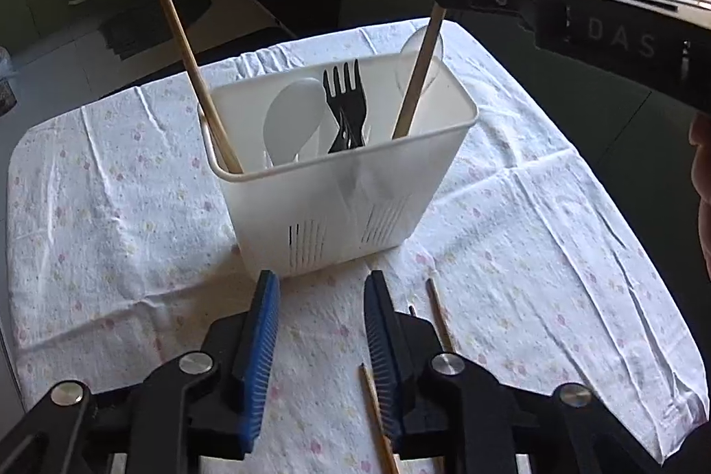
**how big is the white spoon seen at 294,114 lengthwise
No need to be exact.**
I'd say 0.05 meters.

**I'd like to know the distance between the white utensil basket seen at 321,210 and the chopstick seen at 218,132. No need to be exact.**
About 0.07 meters, straight-line.

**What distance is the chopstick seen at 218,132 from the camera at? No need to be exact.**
It's roughly 0.21 meters from the lens.

